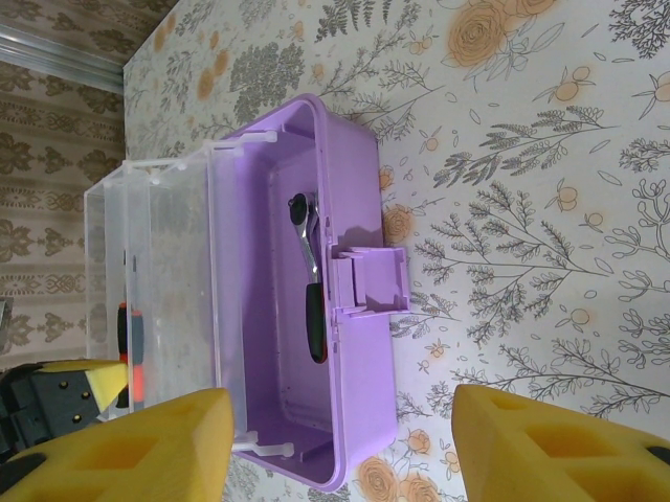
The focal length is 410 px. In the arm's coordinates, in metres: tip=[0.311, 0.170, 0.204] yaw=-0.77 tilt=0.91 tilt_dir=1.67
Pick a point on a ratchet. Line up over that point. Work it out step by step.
Ratchet: pixel (310, 303)
Where the gripper would land: (576, 332)
Error right in the picture ~ -0.198 m
Error up in the picture ~ 0.015 m
Picture right, in the arm's axes = (cos(yaw), sin(yaw)) = (cos(-0.77), sin(-0.77)) = (0.718, -0.696)
Picture up, in the arm's axes = (-sin(yaw), cos(yaw)) = (0.696, 0.718)
Move = error right * picture right + error up * picture up = -0.198 * (0.718, -0.696) + 0.015 * (0.696, 0.718) = (-0.132, 0.149) m
New position = tip + move = (0.311, 0.170) + (-0.132, 0.149) = (0.179, 0.319) m
Distance to move = sqrt((-0.132)**2 + 0.149**2) = 0.199 m
Lined up already (within 0.02 m)? 0.199 >= 0.02, so no
